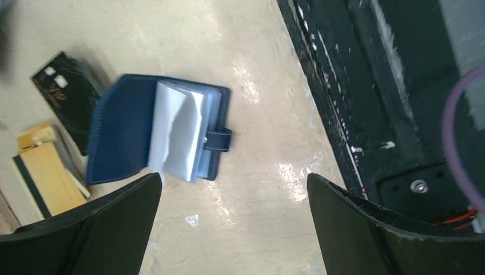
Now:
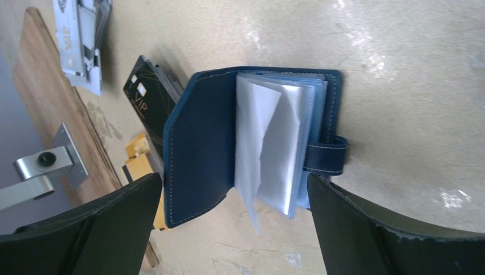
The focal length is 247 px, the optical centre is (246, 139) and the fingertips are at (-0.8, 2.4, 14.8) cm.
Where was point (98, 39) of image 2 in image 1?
out of view
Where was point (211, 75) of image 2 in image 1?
[137, 78]
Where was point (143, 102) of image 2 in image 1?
[61, 93]
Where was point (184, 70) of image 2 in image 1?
[106, 71]
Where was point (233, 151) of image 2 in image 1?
[149, 136]
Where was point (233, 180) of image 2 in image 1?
[147, 159]
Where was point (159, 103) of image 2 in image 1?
[81, 96]
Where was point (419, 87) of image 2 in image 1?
[268, 102]
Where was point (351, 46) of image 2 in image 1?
[235, 74]
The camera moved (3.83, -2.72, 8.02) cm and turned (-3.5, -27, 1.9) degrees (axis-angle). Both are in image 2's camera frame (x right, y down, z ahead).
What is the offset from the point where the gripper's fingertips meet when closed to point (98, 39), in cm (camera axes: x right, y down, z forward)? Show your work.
Match in image 1: out of view, so can't triangulate
Depth: about 27.7 cm
Right of the camera: about -16.9 cm
Down from the camera: about -11.4 cm
From the fingertips = (right, down, depth) - fingertips = (-16.9, -11.4, 27.7) - (-0.8, 2.4, 14.8) = (-16.1, -13.8, 12.9) cm
Between the fingers? no
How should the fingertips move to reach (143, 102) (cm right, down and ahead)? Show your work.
Match in image 1: (61, 93)
Lens distortion: small
Corrected for the turn = (61, 93) rotated by (3.5, 27, -1.9) degrees = (201, 91)
Parallax in x = 201 - 143 = 58 px
Pixels from centre = 201 - 246 = -45 px
Depth = (focal length * move right - pixels from centre * move ahead) / parallax = (247 * 3.83 - (-45) * 8.02) / 58 = (946.01 - (-360.9)) / 58 = 1306.91 / 58 = 22.5 cm
Right of the camera = (x - centre x) * depth / focal length = (143 - 246) * 22.5 / 247 = -9.4 cm
Down from the camera = (y - centre y) * depth / focal length = (102 - 139) * 22.5 / 247 = -3.4 cm
From the fingertips = (right, down, depth) - fingertips = (-9.4, -3.4, 22.5) - (-0.8, 2.4, 14.8) = (-8.6, -5.8, 7.7) cm
Between the fingers? no
